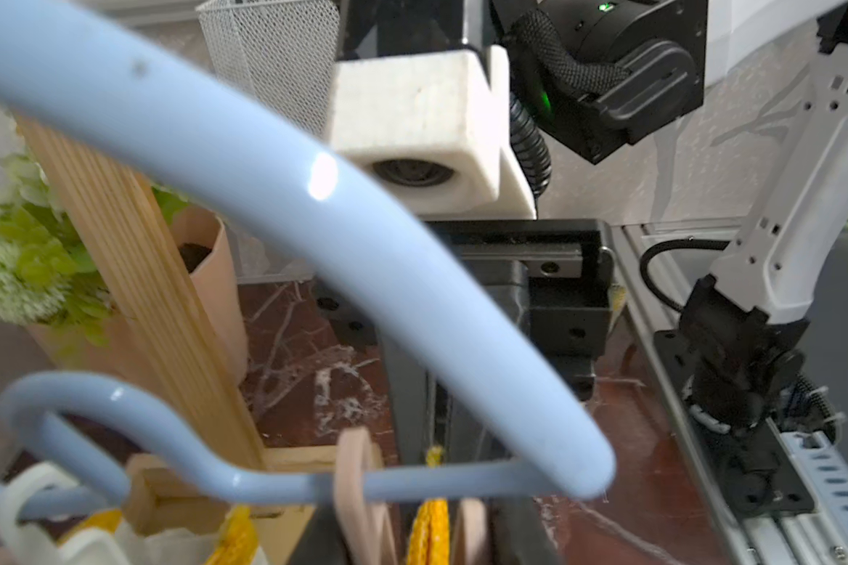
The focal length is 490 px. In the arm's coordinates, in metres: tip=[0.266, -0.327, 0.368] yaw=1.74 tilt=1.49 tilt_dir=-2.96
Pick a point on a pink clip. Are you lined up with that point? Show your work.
Pink clip: at (373, 513)
Spot straight below the gripper: below the image
Error right in the image ≈ -0.006 m
Error up in the image ≈ -0.013 m, ignoring height (the point only appears above the landing spot because of the viewpoint)
Image right, in the arm's axes = (cos(yaw), sin(yaw)) = (cos(1.74), sin(1.74)) = (-0.168, 0.986)
Image up, in the arm's axes = (-sin(yaw), cos(yaw)) = (-0.986, -0.168)
Move = error right * image right + error up * image up = -0.006 * (-0.168, 0.986) + (-0.013) * (-0.986, -0.168) = (0.014, -0.004) m
Target = tip + move = (0.266, -0.327) + (0.014, -0.004) = (0.280, -0.331) m
Length of the move = sqrt(0.014^2 + (-0.004)^2) = 0.015 m
Lined up (within 0.02 m)? 0.015 < 0.02, so yes
